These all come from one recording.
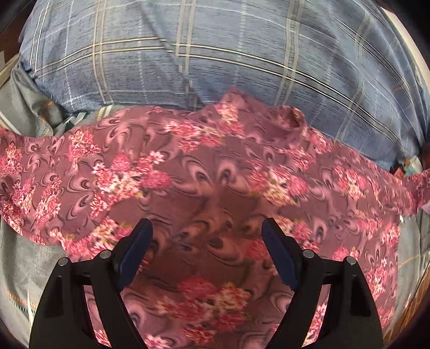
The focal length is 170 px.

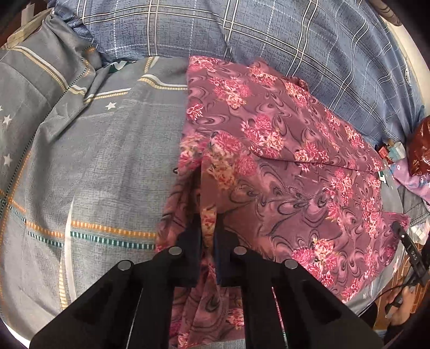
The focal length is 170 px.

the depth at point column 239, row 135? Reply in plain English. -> The depth of point column 239, row 135 is 166 mm.
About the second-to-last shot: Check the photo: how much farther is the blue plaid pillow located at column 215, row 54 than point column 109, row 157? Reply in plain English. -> From the camera, the blue plaid pillow located at column 215, row 54 is more distant than point column 109, row 157 by 34 mm.
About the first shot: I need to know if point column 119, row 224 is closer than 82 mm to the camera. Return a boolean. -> false
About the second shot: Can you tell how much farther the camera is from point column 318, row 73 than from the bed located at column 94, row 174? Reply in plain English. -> Point column 318, row 73 is more remote from the camera than the bed located at column 94, row 174 by 145 mm.
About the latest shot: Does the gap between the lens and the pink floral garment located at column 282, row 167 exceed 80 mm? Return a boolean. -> true
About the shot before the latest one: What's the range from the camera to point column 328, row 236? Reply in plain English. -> From the lens, point column 328, row 236 is about 124 mm away.
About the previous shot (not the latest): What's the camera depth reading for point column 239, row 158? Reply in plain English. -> The range from the camera to point column 239, row 158 is 175 mm.
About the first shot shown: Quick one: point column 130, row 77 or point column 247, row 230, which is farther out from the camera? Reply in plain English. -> For point column 247, row 230 versus point column 130, row 77, the deeper object is point column 130, row 77.
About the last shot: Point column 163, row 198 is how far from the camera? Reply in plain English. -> From where the picture was taken, point column 163, row 198 is about 132 mm away.
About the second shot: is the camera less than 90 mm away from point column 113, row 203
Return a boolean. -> false
